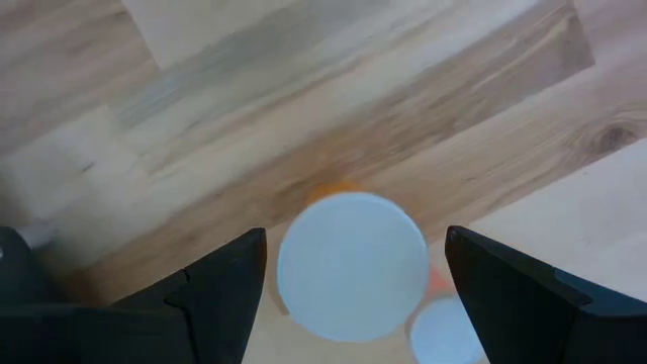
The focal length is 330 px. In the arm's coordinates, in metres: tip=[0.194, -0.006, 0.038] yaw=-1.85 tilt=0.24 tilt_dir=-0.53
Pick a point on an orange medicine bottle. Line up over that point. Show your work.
Orange medicine bottle: pixel (352, 265)
Where the gripper would land: (357, 242)
Gap right in the picture: about -0.004 m
Gap up in the picture: about -0.001 m
Picture right, in the arm's axes = (cos(yaw), sin(yaw)) = (cos(-1.85), sin(-1.85)) = (-0.276, -0.961)
Picture up, in the arm's axes = (-sin(yaw), cos(yaw)) = (0.961, -0.276)
Move = gap right * picture right + gap up * picture up = -0.004 * (-0.276, -0.961) + (-0.001) * (0.961, -0.276) = (0.000, 0.004) m
Target = tip + move = (0.194, -0.006) + (0.000, 0.004) = (0.194, -0.002) m
Length of the move = sqrt(0.000^2 + 0.004^2) = 0.004 m
Already lined up (within 0.02 m)? 0.004 < 0.02, so yes
